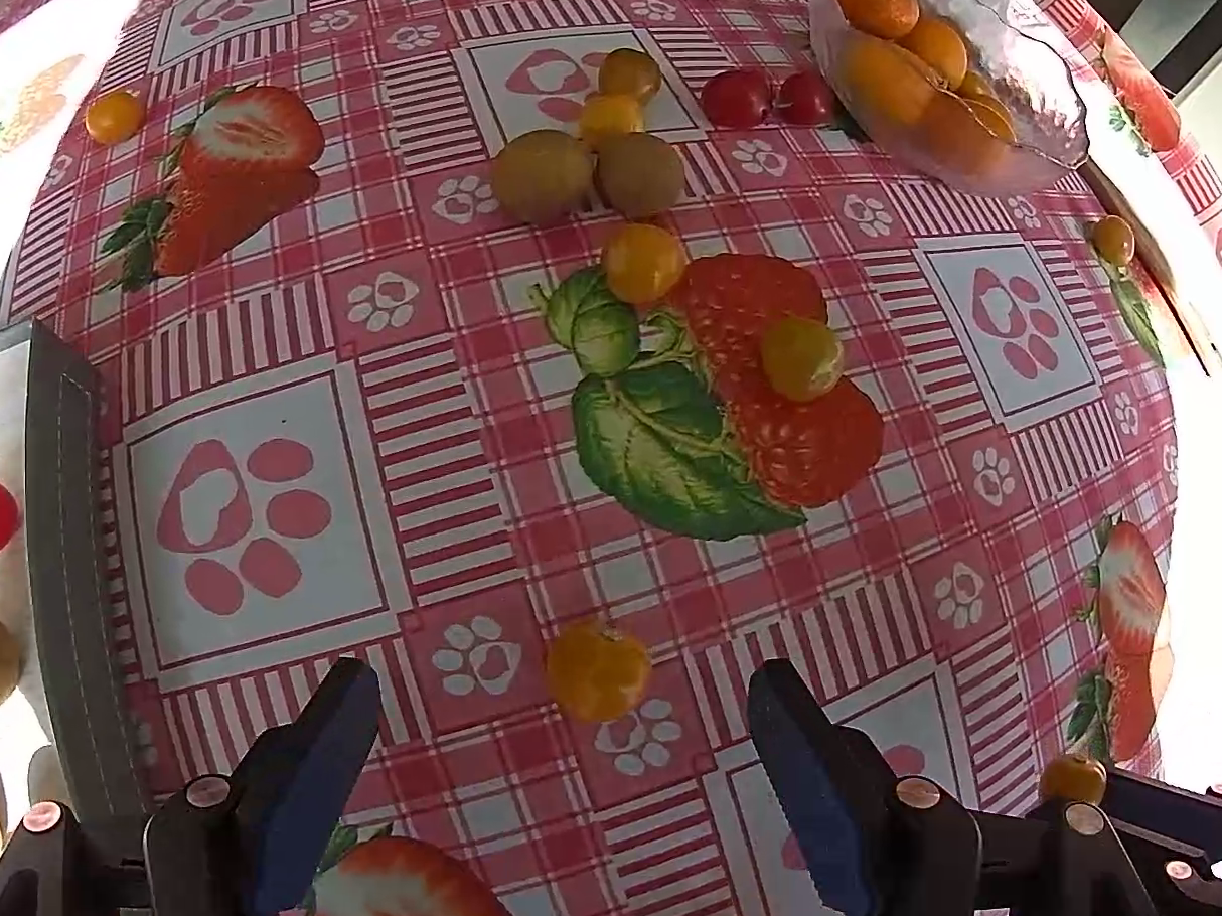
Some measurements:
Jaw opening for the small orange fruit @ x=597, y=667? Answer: About 2.1 cm across.
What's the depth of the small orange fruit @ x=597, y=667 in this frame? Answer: Roughly 12.6 cm.
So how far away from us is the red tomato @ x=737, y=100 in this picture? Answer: 16.5 cm.
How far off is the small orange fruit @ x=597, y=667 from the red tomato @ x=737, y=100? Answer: Roughly 17.6 cm in a straight line.
